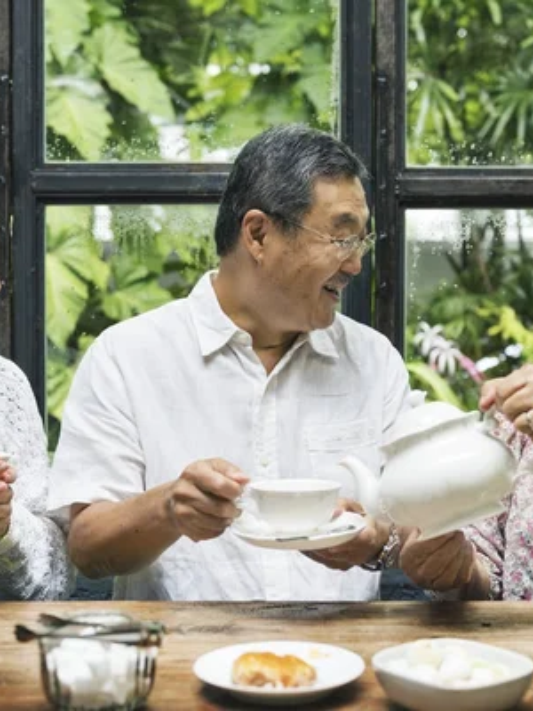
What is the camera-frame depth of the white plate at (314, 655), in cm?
147.6
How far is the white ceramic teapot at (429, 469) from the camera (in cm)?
159.1
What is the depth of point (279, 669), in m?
1.42
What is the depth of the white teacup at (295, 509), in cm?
166.1
